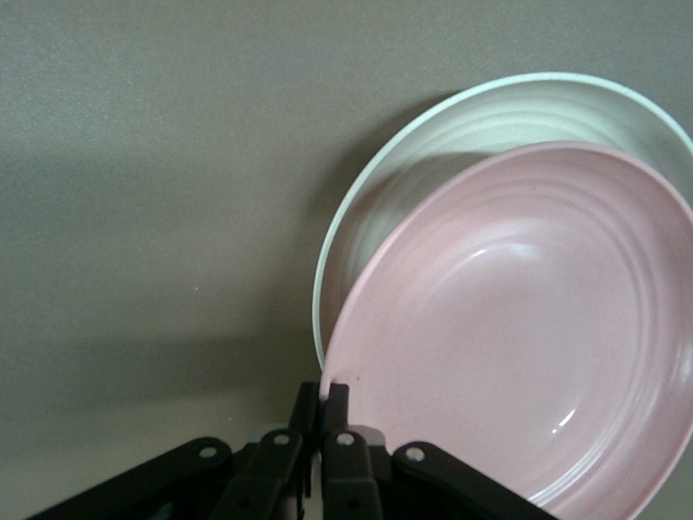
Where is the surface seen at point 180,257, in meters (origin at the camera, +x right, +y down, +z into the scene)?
(-0.075, -0.003, 0.184)

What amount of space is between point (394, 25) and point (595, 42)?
9.0cm

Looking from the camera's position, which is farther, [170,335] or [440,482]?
[170,335]

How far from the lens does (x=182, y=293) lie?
0.189 meters

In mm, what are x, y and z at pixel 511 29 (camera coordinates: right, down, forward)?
(68, -99, 176)

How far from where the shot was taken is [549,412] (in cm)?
20.2

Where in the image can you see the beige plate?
(433,141)

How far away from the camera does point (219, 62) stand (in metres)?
0.165

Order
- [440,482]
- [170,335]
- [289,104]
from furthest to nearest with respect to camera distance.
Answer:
[170,335]
[289,104]
[440,482]

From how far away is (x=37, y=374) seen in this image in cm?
19.0

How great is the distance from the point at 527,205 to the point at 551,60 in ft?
0.223

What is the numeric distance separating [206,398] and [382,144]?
14.7cm

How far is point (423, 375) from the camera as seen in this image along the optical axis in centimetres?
18.2

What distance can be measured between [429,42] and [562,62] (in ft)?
0.200

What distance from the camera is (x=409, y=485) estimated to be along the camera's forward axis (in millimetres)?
105

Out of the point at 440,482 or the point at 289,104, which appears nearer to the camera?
the point at 440,482

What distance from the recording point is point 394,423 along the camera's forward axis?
17.9cm

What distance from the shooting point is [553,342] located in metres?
0.196

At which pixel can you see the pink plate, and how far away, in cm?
(520, 336), 19.2 cm
